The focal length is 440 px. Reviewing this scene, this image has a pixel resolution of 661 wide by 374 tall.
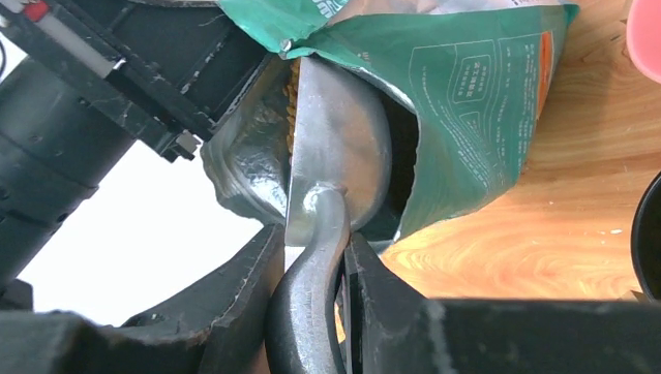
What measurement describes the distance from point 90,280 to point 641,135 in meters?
0.756

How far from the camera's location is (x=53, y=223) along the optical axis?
0.199 meters

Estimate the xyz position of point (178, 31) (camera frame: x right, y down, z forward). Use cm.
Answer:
(-7.0, -7.2, 20.3)

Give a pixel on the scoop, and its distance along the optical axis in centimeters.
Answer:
(336, 161), 15.8 centimeters

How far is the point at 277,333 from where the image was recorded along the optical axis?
0.097 meters

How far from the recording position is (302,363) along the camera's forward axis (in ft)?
0.291

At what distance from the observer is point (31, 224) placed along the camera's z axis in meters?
0.191

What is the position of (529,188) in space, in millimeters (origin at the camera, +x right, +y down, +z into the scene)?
(196, 1, 436)

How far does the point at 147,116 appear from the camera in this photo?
0.184 metres

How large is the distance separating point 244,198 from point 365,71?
0.103 metres

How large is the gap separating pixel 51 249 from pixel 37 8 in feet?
2.132

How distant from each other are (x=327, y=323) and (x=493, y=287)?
0.394 meters

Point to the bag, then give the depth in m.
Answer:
[477,73], 0.279 m

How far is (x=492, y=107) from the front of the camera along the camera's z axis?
294 mm

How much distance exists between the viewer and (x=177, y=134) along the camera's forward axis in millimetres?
193

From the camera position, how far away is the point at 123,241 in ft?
2.410

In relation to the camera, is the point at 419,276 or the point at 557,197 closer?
the point at 557,197

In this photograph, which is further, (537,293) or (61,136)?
(537,293)

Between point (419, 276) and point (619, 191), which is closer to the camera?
point (619, 191)
